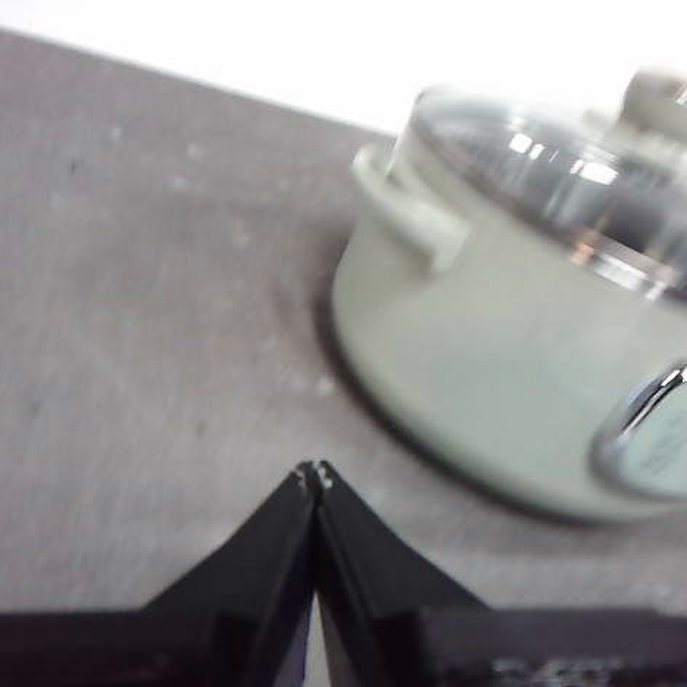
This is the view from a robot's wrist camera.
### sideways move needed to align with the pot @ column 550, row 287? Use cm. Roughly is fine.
10 cm to the right.

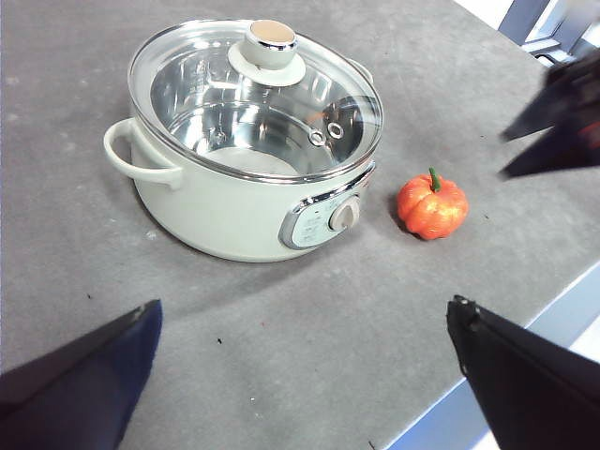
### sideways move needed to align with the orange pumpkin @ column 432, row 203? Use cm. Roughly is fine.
15 cm to the right.

